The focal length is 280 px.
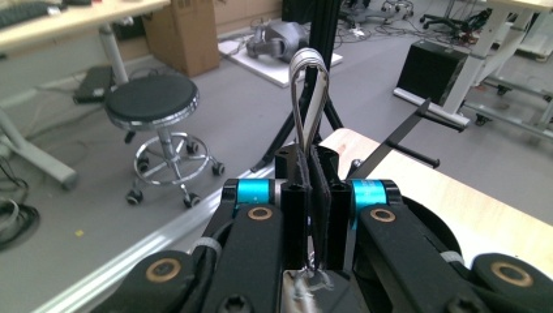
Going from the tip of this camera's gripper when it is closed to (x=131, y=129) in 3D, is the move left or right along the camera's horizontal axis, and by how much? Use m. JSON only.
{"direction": "left", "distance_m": 0.482}

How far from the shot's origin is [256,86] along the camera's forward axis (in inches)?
79.21

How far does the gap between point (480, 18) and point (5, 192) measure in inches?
156.62

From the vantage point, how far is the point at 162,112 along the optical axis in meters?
0.921

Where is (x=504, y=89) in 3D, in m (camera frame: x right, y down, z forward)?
(1.703, -0.504, 2.102)

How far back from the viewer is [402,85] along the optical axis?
2.010 m

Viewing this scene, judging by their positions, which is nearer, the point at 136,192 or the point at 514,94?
the point at 136,192

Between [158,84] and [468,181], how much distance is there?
148.5cm

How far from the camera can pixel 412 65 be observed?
1904 mm

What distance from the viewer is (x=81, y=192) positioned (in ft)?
3.984

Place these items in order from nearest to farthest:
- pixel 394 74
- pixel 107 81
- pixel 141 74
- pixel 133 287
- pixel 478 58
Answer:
pixel 133 287, pixel 478 58, pixel 107 81, pixel 141 74, pixel 394 74

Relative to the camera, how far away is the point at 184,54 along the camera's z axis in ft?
6.473

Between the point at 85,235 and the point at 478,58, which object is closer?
the point at 85,235

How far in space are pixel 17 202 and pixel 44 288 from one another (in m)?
0.445

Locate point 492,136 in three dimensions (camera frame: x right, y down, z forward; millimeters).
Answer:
(1296, -122, 1687)

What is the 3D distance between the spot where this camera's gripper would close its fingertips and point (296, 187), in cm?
2.8

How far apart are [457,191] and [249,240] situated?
52.7cm

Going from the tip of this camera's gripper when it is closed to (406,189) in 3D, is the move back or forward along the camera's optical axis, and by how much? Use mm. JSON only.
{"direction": "forward", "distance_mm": 364}

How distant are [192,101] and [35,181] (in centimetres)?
87.1

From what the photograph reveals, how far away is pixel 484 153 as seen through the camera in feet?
5.134

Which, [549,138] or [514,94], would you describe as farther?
[514,94]

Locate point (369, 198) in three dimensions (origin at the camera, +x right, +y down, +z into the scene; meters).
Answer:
(0.027, 0.012, 0.081)

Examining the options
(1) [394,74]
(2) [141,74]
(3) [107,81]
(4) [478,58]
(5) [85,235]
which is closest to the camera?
(5) [85,235]

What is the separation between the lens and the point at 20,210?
3.629ft

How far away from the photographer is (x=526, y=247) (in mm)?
406

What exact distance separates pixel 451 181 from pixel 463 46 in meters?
2.989

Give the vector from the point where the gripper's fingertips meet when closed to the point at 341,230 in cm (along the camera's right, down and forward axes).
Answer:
(0.9, 1.4, -3.0)
